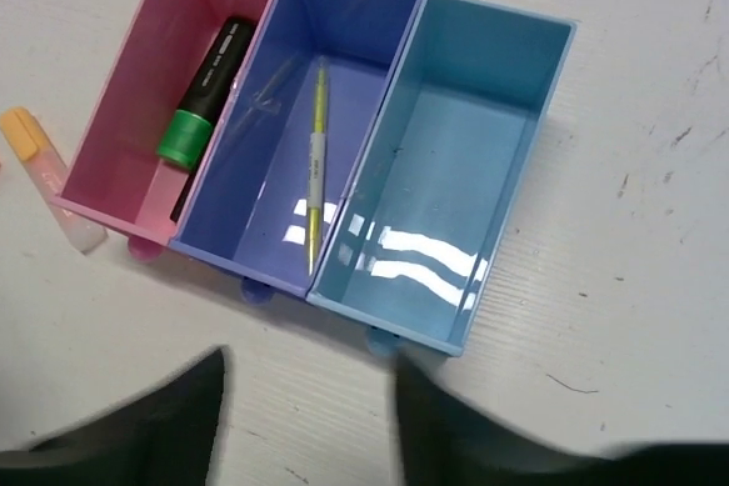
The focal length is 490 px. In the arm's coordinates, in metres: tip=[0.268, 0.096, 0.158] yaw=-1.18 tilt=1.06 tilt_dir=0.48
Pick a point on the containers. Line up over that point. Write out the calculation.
Containers: pixel (453, 146)
Where the gripper would land: (357, 372)
Offset right in the image ≈ 0.059 m
Offset up in the image ≈ 0.136 m
Image right, in the arm's axes = (cos(yaw), sin(yaw)) = (cos(-1.18), sin(-1.18)) = (0.381, -0.925)
Image up, in the arm's axes = (-sin(yaw), cos(yaw)) = (0.925, 0.381)
Move = offset right · image right + offset up · image up = 0.059 · (0.381, -0.925) + 0.136 · (0.925, 0.381) = (0.148, -0.003) m
Target = tip + move = (0.268, 0.096) + (0.148, -0.003) = (0.416, 0.093) m
Distance to move = √(0.148² + (-0.003)²) = 0.148 m
Lined up before the move (within 0.02 m)? 0.148 ≥ 0.02, so no
